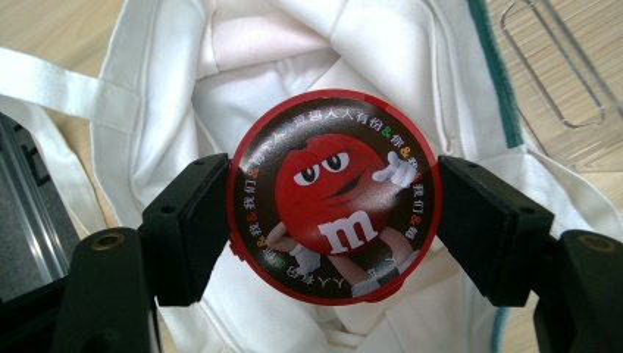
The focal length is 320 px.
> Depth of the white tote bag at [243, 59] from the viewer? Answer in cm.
23.8 cm
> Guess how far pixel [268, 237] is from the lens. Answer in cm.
8.8 cm
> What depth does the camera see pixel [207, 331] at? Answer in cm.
19.7 cm
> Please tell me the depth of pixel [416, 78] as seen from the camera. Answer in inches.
8.2 in
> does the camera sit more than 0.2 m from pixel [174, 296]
No
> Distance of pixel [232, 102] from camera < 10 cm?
No
